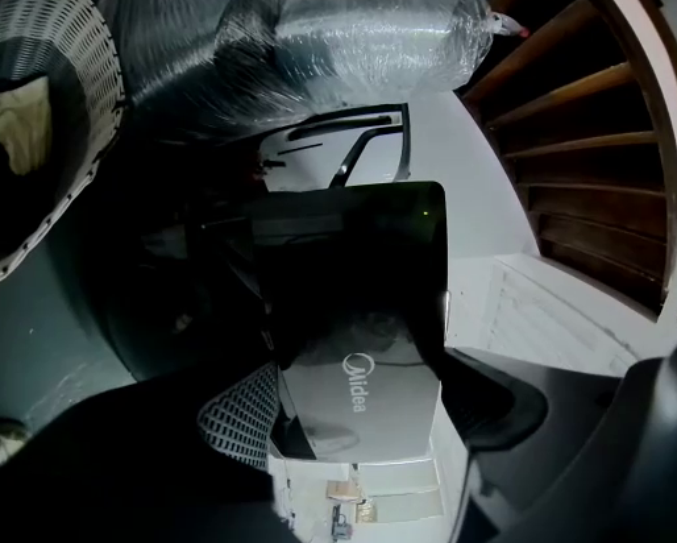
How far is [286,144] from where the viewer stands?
2.930ft

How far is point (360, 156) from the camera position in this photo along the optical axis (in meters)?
0.924

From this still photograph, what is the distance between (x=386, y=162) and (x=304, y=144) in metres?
0.437

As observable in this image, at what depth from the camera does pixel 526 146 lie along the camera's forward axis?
826 millimetres

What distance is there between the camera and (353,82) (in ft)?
1.082

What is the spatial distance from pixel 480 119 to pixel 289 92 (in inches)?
61.88

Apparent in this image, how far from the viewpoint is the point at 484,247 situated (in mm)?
1510

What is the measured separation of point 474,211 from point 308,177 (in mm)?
1359

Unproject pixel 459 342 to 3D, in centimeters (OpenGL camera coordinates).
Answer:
(232.7, -143.8, -341.3)

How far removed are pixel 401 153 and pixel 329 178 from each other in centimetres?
40.5

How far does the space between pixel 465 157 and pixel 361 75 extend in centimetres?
140.1

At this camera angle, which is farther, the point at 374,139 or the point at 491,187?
the point at 491,187

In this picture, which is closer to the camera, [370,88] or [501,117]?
[370,88]

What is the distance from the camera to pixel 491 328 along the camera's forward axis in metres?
2.450

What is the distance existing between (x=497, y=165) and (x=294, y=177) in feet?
5.119

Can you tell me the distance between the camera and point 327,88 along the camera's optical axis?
0.358 m

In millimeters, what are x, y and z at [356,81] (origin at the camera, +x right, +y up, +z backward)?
(28, 416, -325)

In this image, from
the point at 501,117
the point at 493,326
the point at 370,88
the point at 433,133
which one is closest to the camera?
the point at 370,88

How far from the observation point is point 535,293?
154.6 centimetres

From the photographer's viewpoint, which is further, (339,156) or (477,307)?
(477,307)

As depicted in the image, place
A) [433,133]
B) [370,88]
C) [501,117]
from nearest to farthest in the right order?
[370,88] → [501,117] → [433,133]

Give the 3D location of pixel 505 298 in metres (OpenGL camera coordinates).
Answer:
(2.186, -0.405, -2.114)

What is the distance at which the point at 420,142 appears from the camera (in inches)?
49.31
